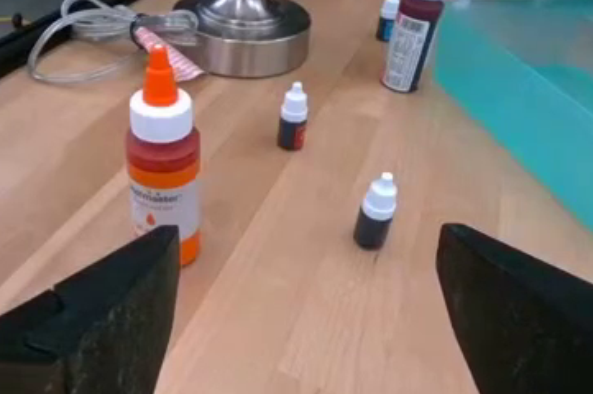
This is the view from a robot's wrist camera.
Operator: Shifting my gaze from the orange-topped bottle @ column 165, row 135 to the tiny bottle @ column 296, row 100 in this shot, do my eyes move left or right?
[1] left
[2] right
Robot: 2
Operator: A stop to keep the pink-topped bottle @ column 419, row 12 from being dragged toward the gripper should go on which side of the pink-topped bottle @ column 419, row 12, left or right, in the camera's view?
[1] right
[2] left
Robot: 2
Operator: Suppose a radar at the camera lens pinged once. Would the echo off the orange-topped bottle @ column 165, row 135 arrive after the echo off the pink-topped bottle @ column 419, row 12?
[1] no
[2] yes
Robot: 1
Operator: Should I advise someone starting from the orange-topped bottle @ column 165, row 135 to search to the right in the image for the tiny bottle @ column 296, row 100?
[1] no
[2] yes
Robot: 2
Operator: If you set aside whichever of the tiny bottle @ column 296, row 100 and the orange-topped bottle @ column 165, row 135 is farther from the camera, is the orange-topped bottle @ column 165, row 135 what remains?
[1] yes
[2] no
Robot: 1
